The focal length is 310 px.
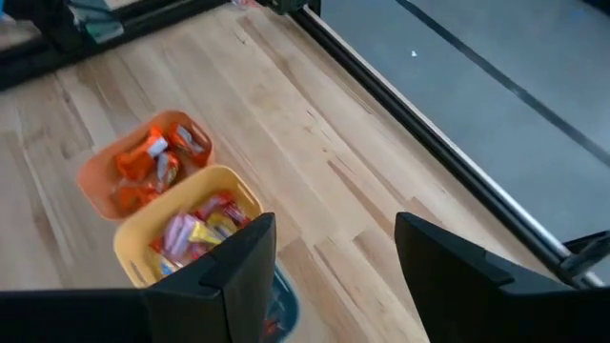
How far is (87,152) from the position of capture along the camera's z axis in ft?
1.495

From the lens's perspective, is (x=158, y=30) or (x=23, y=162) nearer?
(x=23, y=162)

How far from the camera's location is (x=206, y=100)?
509 millimetres

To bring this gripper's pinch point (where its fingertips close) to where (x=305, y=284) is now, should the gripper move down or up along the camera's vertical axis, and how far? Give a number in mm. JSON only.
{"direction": "down", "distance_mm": 121}

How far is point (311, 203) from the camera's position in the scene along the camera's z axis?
1.429 ft

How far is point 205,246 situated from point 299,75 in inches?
12.77

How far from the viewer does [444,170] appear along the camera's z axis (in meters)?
0.467

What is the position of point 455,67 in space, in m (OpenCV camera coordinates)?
(0.882, -0.643, 1.876)

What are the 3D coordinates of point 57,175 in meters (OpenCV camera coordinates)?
(-0.361, 0.004, 0.437)

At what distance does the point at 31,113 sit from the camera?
1.584 ft

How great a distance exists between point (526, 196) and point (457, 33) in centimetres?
116.1

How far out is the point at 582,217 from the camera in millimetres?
1439

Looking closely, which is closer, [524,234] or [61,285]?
[61,285]

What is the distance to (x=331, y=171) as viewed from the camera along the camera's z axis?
45.9 cm

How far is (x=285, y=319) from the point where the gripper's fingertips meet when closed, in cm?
26.0

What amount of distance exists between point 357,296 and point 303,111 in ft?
0.951

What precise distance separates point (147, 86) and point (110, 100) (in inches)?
2.43

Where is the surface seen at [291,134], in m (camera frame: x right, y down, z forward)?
(-0.030, -0.059, 0.485)

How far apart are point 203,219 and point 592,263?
0.483 meters

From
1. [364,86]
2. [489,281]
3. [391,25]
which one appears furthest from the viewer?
[391,25]

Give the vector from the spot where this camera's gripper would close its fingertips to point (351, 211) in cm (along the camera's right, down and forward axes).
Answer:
(4.6, 3.6, 32.3)

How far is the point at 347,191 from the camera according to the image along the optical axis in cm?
44.5

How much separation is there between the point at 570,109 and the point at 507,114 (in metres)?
0.388

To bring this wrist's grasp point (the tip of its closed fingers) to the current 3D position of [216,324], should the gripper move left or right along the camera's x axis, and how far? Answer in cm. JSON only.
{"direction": "left", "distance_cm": 2.8}

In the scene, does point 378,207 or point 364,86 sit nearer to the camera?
point 378,207

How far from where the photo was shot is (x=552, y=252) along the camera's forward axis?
1.329ft

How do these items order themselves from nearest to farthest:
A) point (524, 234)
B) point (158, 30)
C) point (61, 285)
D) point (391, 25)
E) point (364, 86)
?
point (61, 285) < point (524, 234) < point (364, 86) < point (158, 30) < point (391, 25)
